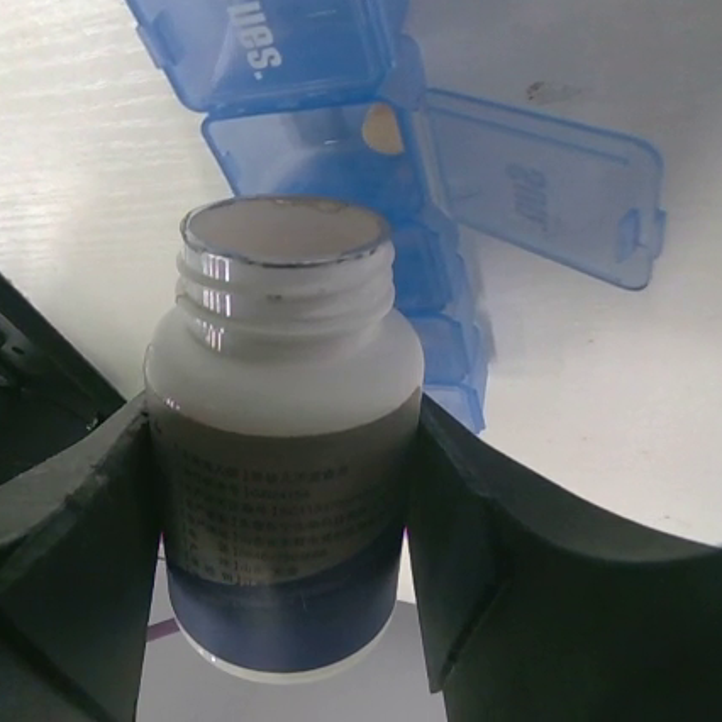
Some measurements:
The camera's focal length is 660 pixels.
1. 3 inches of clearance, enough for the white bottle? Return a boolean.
true
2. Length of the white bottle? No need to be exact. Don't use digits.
four inches
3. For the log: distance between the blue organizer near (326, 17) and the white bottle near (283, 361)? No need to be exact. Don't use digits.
two inches
